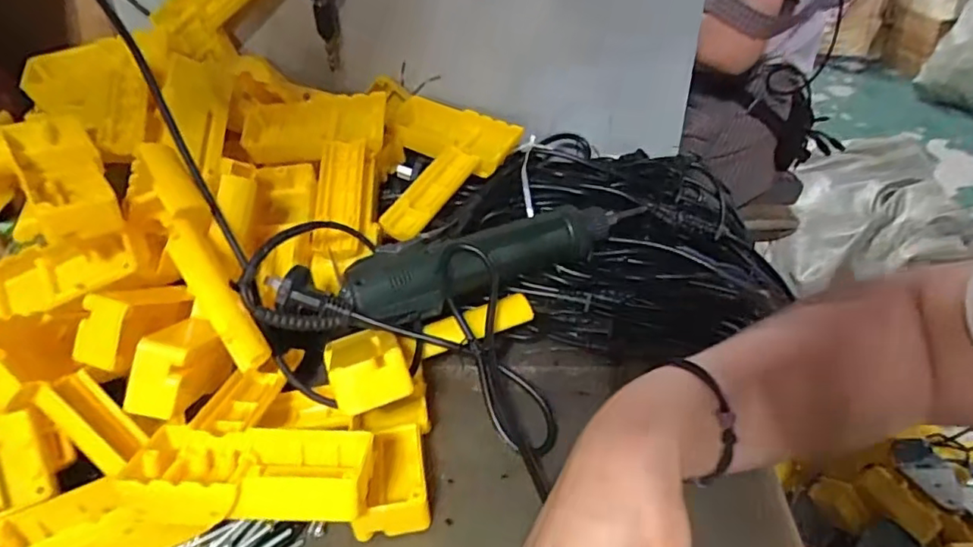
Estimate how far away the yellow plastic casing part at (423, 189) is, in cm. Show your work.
Opposite edges: (466, 153), (389, 236)
Actual size ≈ 9.1 cm
Apparent size = √((466 − 389)² + (236 − 153)²) = 113 px
Focal length ≈ 580 px
Depth = focal length × actual size / apparent size = 580 × 9.1 / 113 = 46.7 cm
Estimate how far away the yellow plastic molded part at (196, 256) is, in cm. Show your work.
Opposite edges: (148, 142), (249, 369)
Actual size ≈ 15.4 cm
Apparent size = √((249 − 148)² + (369 − 142)²) = 248 px
Depth = focal length × actual size / apparent size = 580 × 15.4 / 248 = 36.0 cm
